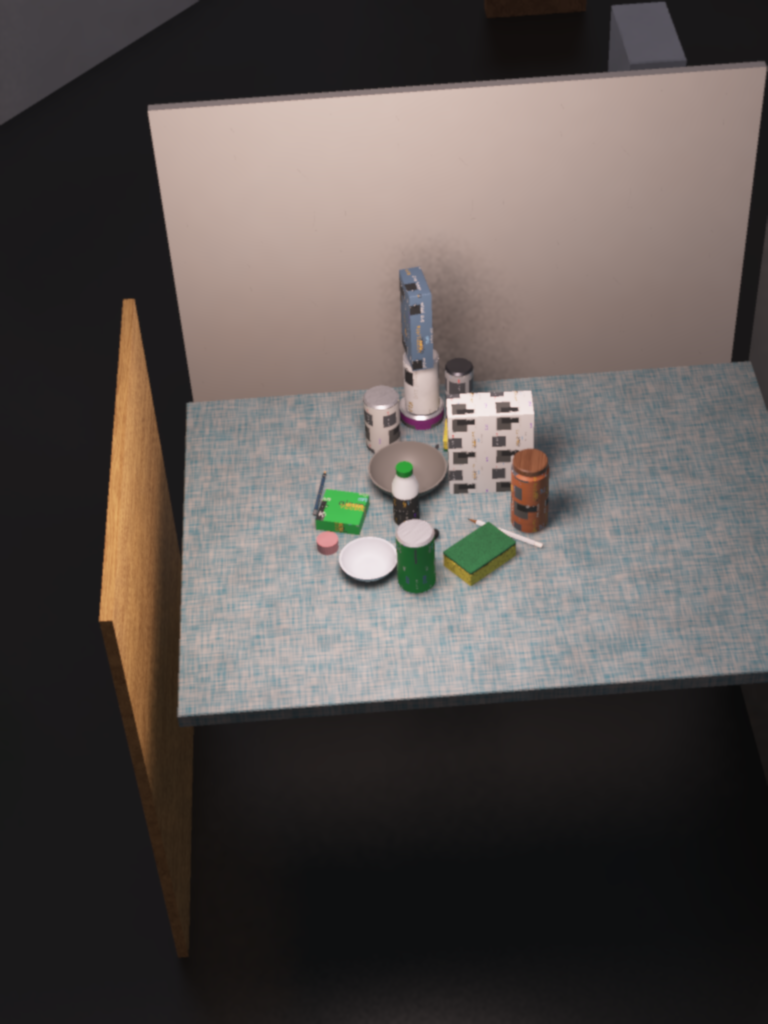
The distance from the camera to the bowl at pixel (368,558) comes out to 3.1 m.
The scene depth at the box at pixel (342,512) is 3.1 m.
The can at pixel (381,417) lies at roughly 3.2 m from the camera.
